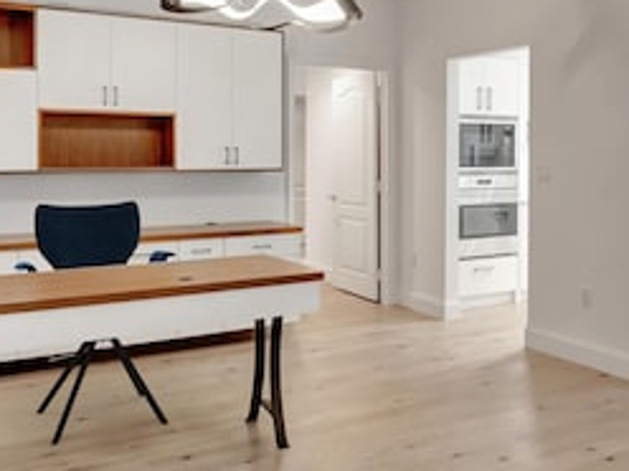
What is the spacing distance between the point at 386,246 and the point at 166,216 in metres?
1.88

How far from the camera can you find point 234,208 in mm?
5828

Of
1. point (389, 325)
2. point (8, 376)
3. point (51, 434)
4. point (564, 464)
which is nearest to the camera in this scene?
point (564, 464)

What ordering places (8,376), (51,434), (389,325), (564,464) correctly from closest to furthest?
(564,464)
(51,434)
(8,376)
(389,325)

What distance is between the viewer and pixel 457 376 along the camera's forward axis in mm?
4409

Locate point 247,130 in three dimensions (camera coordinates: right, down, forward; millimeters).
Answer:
(-456, -764, 5502)

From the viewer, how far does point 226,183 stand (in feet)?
19.0

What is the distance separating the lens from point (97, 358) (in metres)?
5.05

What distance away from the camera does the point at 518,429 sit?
352 cm

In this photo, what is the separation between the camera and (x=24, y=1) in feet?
16.6

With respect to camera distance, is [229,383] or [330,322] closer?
[229,383]

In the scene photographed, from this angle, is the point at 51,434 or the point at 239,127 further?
the point at 239,127

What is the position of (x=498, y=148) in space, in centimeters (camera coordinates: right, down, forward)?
(155, -74, 618)

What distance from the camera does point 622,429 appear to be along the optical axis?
3.45 m

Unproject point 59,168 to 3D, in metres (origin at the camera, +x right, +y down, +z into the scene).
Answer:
(-1.60, -0.45, 5.11)

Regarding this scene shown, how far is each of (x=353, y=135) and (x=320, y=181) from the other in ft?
2.62

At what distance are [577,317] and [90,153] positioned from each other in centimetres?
340

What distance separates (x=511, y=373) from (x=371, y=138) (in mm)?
2759

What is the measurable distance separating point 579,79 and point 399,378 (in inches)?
83.4

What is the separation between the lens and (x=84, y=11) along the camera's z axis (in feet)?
16.8

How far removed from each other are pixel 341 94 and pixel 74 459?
14.5 feet

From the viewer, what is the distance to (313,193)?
774 centimetres
